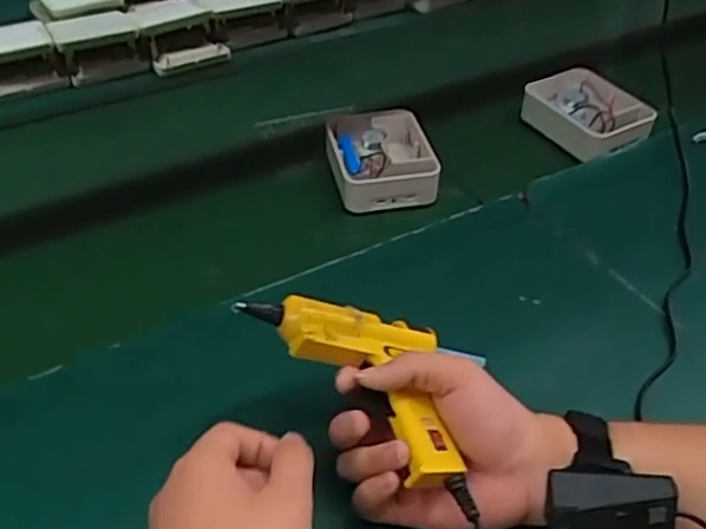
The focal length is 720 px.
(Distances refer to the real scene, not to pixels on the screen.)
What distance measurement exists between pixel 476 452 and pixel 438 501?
0.04 meters

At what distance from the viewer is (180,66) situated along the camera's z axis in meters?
0.94

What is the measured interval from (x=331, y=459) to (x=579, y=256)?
327 mm

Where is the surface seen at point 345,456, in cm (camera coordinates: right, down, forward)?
(-0.5, 12.3, 46.5)

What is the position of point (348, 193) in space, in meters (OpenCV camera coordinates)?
(-0.004, -0.070, 0.711)

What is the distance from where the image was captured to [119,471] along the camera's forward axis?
1.740 ft

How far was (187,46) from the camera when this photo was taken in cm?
93.2

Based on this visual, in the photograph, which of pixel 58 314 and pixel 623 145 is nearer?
pixel 58 314

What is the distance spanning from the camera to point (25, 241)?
67.5 cm

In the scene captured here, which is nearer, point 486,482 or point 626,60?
point 486,482

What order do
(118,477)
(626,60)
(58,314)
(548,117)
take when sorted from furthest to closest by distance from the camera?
(626,60), (548,117), (58,314), (118,477)

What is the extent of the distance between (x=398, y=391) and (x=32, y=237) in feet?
1.35

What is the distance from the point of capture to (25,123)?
0.88m

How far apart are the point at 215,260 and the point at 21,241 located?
17.9 cm

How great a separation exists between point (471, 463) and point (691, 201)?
44.8 centimetres

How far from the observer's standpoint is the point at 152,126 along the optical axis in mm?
962

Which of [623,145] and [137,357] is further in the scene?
[623,145]

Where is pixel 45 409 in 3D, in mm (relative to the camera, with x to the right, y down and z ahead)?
(-230, 108, 539)

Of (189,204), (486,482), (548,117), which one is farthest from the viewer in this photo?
(548,117)

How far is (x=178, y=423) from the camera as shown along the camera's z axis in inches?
21.22

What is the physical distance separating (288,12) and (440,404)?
27.60 inches

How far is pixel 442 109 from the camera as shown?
0.91m

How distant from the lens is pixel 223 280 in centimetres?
69.7
